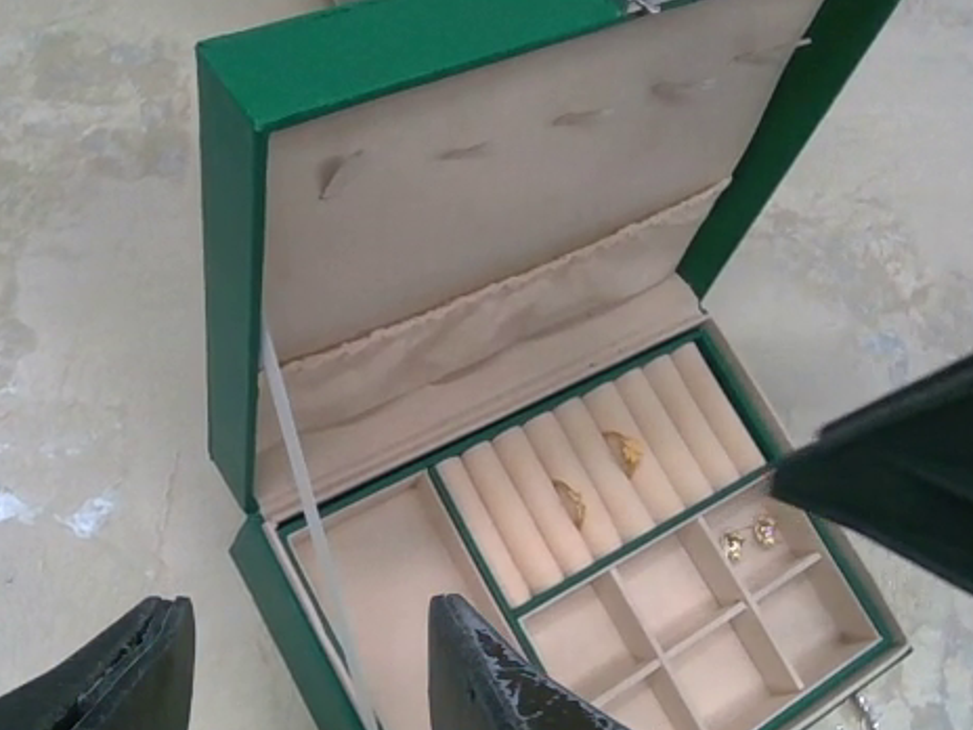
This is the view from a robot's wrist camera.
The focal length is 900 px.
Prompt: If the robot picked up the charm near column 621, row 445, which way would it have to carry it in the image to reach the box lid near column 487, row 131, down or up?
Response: up

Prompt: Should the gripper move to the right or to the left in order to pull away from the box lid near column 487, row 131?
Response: left

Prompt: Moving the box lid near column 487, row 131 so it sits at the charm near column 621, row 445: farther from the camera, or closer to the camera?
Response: farther

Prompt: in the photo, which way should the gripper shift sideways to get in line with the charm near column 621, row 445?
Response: right

